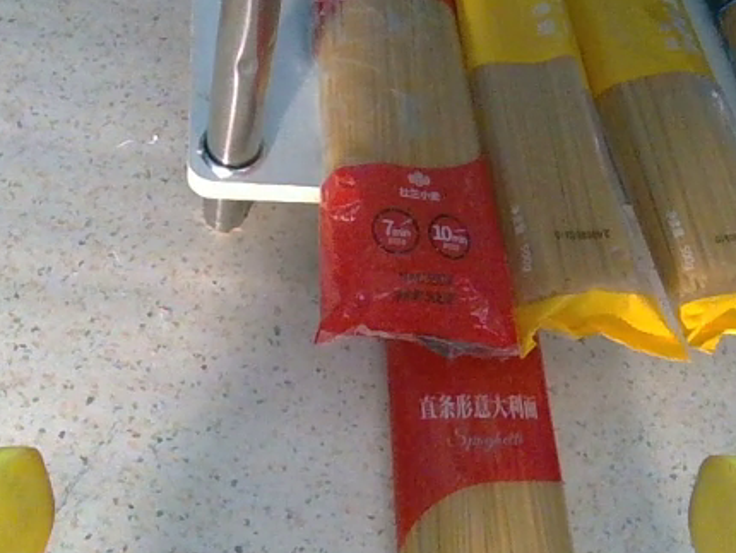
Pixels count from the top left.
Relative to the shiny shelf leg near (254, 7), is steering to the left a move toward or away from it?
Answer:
Toward
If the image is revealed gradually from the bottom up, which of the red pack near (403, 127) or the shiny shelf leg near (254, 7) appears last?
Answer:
The shiny shelf leg
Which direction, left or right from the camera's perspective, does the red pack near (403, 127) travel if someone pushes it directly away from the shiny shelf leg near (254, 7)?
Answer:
Right
